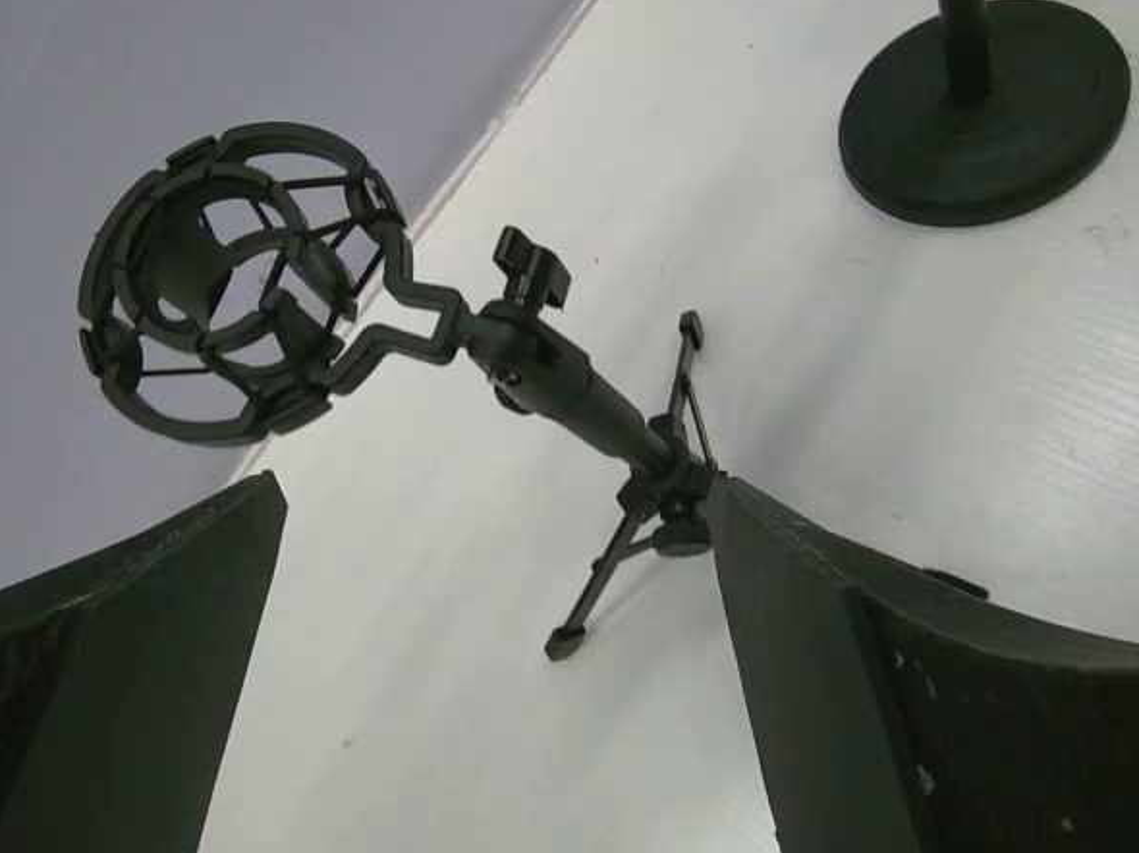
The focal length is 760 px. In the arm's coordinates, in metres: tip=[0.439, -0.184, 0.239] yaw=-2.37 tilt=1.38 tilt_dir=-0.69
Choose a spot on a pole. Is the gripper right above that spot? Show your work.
Pole: at (964, 24)
Spot straight below the gripper: (776, 652)
Gap right in the picture ≈ 0.129 m
Gap up in the picture ≈ 0.219 m
Picture right, in the arm's axes = (cos(yaw), sin(yaw)) = (cos(-2.37), sin(-2.37)) = (-0.717, -0.697)
Picture up, in the arm's axes = (-sin(yaw), cos(yaw)) = (0.697, -0.717)
Move = gap right × picture right + gap up × picture up = 0.129 × (-0.717, -0.697) + 0.219 × (0.697, -0.717) = (0.060, -0.247) m
New position = tip + move = (0.439, -0.184) + (0.060, -0.247) = (0.499, -0.431) m
Length of the move = √(0.060² + (-0.247)²) = 0.254 m
Lined up (within 0.02 m)? 0.254 ≥ 0.02, so no
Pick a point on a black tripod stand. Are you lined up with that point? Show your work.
Black tripod stand: at (628, 442)
Spot straight below the gripper: (776, 652)
Gap right in the picture ≈ -0.007 m
Gap up in the picture ≈ 0.047 m
Picture right, in the arm's axes = (cos(yaw), sin(yaw)) = (cos(-2.37), sin(-2.37)) = (-0.717, -0.697)
Picture up, in the arm's axes = (-sin(yaw), cos(yaw)) = (0.697, -0.717)
Move = gap right × picture right + gap up × picture up = -0.007 × (-0.717, -0.697) + 0.047 × (0.697, -0.717) = (0.038, -0.029) m
New position = tip + move = (0.439, -0.184) + (0.038, -0.029) = (0.477, -0.213) m
Length of the move = √(0.038² + (-0.029)²) = 0.048 m
Lined up (within 0.02 m)? 0.048 ≥ 0.02, so no
